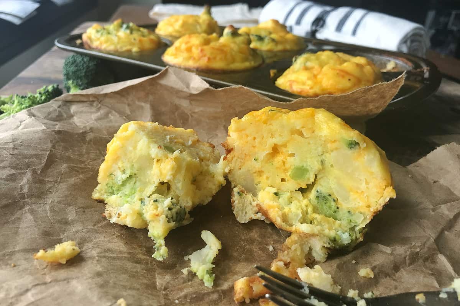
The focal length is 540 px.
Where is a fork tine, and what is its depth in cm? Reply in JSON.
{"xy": [311, 289], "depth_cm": 20.1}
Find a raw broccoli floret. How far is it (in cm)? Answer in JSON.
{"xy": [85, 73], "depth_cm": 36.4}
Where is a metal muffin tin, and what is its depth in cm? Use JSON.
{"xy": [262, 74], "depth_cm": 34.0}
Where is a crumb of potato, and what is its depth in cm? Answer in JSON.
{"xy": [204, 259], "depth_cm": 22.1}
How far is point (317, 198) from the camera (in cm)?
22.9
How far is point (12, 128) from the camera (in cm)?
26.0
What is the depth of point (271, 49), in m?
0.390
